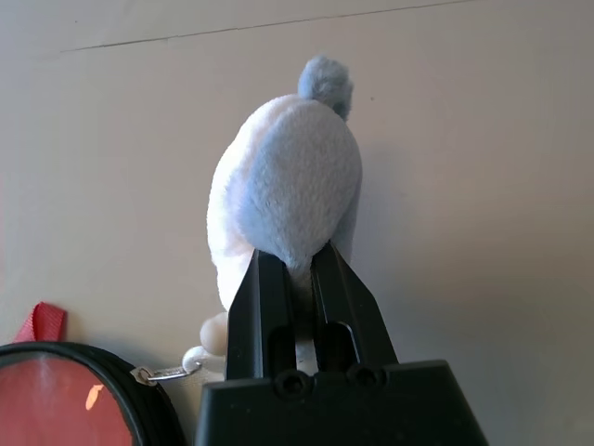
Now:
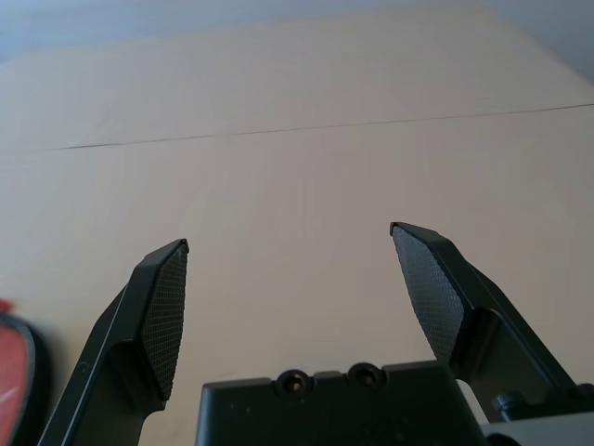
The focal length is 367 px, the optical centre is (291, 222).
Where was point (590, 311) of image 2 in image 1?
out of view
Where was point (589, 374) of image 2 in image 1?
out of view
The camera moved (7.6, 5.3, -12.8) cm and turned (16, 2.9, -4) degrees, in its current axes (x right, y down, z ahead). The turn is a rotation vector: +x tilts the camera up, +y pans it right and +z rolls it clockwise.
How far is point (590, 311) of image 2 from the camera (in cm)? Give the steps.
In image 1: out of view, so can't triangulate
Depth ≈ 24.2 cm
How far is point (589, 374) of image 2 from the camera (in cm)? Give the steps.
In image 1: out of view, so can't triangulate
Depth ≈ 21.2 cm
